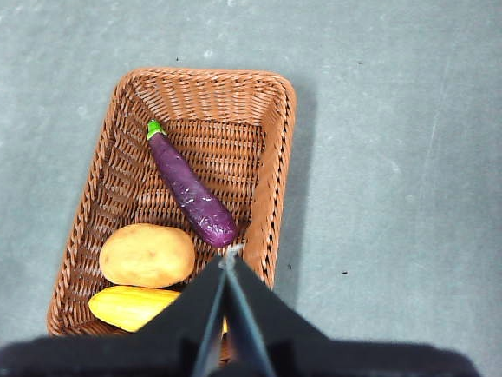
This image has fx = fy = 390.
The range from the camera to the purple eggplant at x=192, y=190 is 37.9 centimetres.
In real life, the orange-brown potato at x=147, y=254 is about 8.6 centimetres long.
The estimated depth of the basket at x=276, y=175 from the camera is 35.9 centimetres.
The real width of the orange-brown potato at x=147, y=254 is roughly 5.6 centimetres.
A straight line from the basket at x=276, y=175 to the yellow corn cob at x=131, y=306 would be 17.6 centimetres long.
